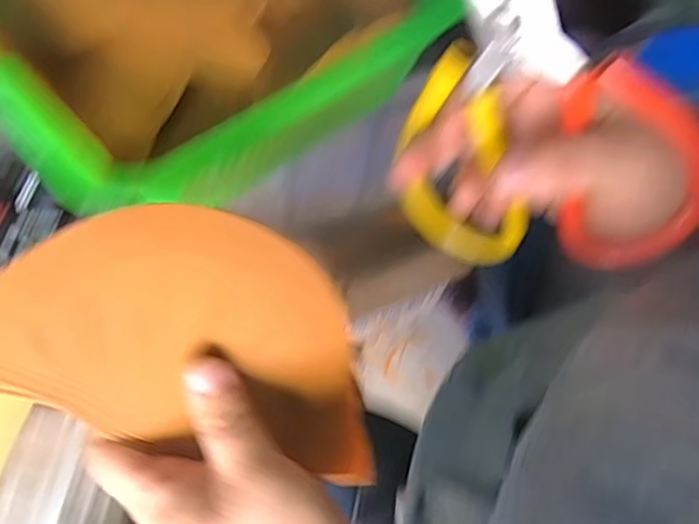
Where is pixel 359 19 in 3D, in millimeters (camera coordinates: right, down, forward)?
(7, -185, 459)

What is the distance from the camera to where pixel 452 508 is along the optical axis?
0.297 m

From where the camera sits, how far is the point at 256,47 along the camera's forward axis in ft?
1.161

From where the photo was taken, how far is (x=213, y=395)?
9.29 inches

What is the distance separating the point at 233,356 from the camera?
0.249 m

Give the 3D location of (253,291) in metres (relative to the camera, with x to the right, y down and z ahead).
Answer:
(-0.041, 0.012, 0.250)

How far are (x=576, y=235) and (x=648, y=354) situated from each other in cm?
7.1

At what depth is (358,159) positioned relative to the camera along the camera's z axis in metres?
0.599

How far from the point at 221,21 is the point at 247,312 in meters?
0.193

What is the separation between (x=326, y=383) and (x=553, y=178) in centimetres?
12.8

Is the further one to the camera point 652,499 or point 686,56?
point 686,56

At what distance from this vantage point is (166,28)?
36.4 cm

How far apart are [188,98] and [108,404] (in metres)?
0.225

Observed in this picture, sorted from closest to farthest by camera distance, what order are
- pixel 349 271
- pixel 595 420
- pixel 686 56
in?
1. pixel 595 420
2. pixel 349 271
3. pixel 686 56

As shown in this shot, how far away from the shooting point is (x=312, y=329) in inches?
10.34

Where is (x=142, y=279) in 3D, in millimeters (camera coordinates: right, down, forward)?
(-79, 7, 225)

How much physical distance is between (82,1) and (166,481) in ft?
0.998

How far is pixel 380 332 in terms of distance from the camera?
0.903m

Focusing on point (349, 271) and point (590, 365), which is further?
point (349, 271)

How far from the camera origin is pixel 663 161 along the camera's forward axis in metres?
0.236

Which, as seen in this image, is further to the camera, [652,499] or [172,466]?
[172,466]

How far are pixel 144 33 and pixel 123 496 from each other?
0.278m

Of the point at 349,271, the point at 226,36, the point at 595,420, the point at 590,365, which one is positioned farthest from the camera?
the point at 349,271
